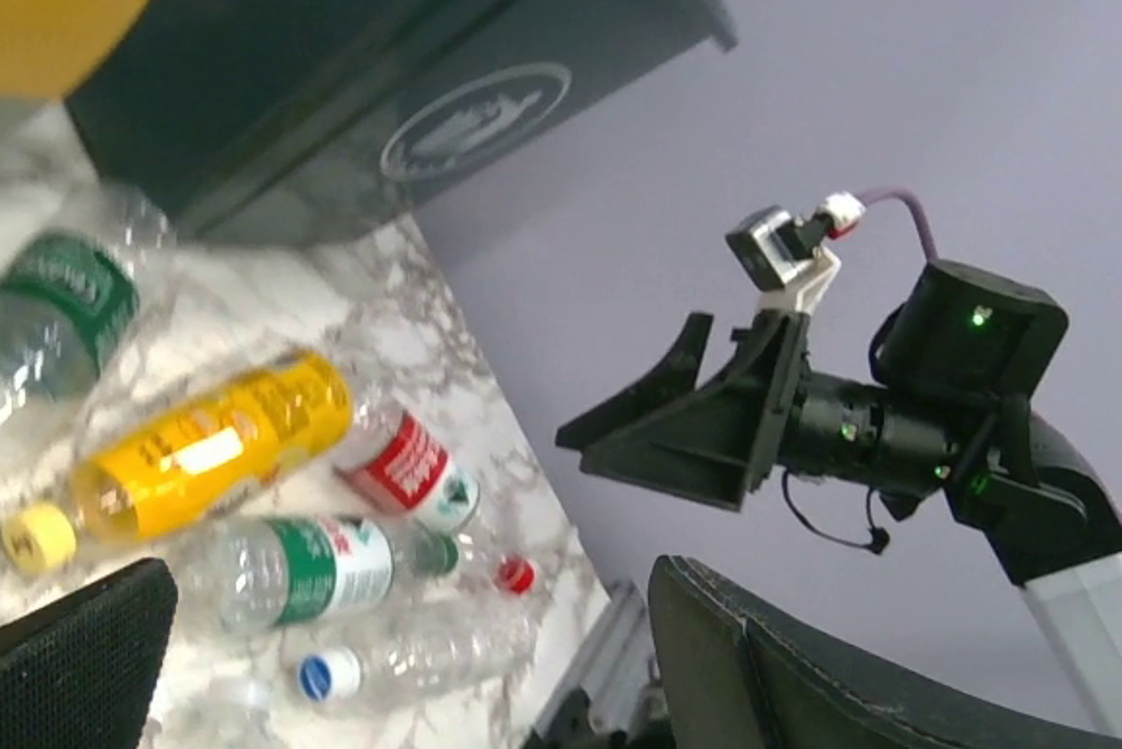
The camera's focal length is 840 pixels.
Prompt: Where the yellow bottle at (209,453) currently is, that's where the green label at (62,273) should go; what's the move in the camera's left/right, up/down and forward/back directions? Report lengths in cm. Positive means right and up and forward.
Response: +6.0, -8.5, +3.7

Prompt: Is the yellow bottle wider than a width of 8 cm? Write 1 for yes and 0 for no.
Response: 0

